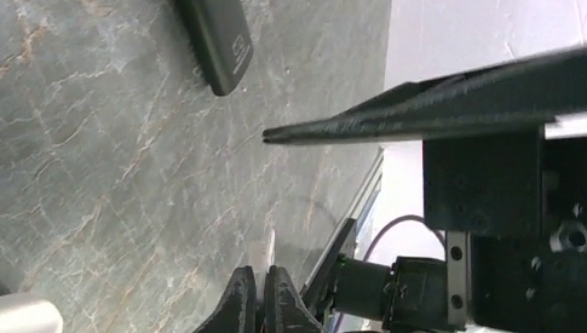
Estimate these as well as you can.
- From where this photo was taken, how far away is point column 470, row 17, in m?
- The depth is 0.724 m.
- Compare point column 341, row 65 with point column 436, row 124: which one is closer to the camera?
- Point column 436, row 124 is in front.
- What's the range from the camera to point column 115, row 74, in m?
- 0.196 m or so.
- Along the viewing direction, how far away is point column 41, row 271, in m?
- Roughly 0.172 m.
